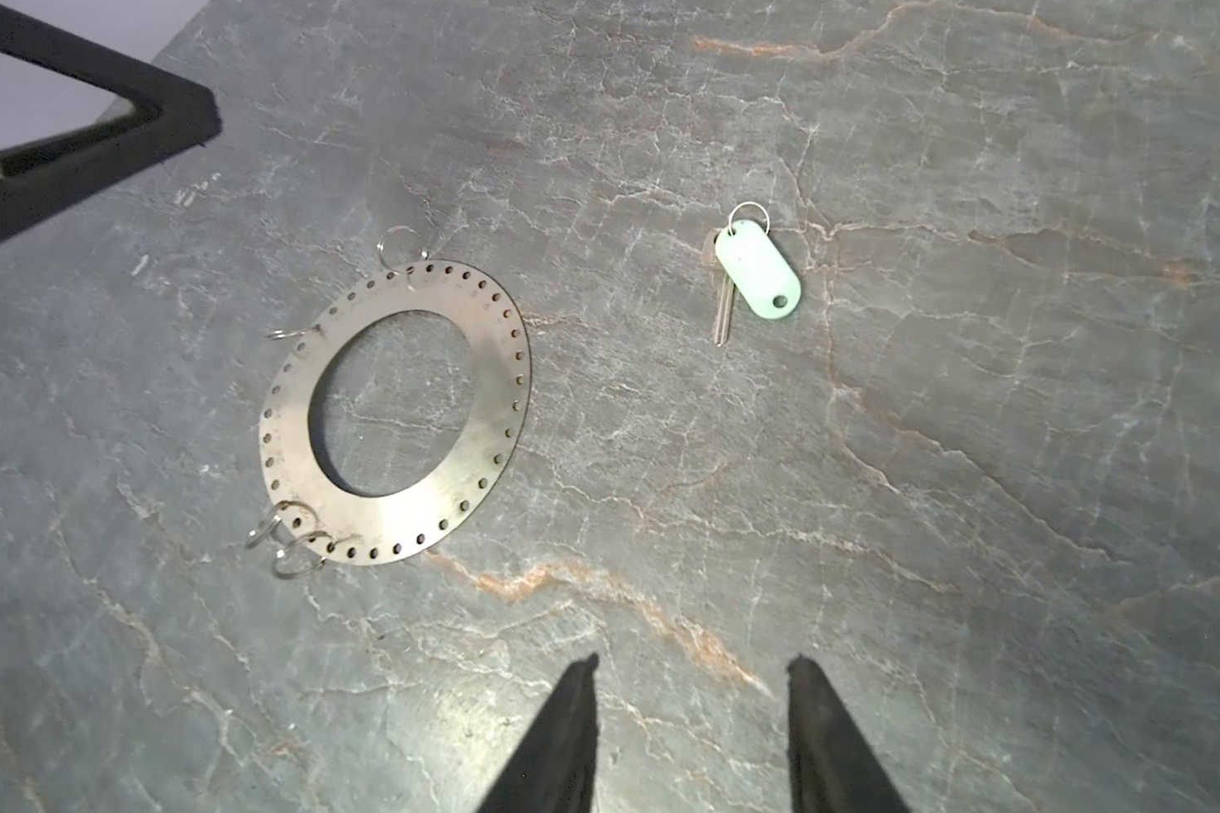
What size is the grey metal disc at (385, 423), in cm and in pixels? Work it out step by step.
True size ≈ 13.9 cm
Opposite edges: (283, 511), (517, 311)
Apparent size = √((517 − 283)² + (511 − 311)²) = 308 px
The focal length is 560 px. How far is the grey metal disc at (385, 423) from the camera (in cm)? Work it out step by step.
Depth = focal length × true size / apparent size = 560 × 13.9 / 308 = 25.3 cm
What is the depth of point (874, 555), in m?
0.192
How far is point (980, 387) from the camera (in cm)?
20.1
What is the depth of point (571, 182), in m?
0.280
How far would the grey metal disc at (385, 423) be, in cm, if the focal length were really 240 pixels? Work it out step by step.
Depth = focal length × true size / apparent size = 240 × 13.9 / 308 = 10.8 cm
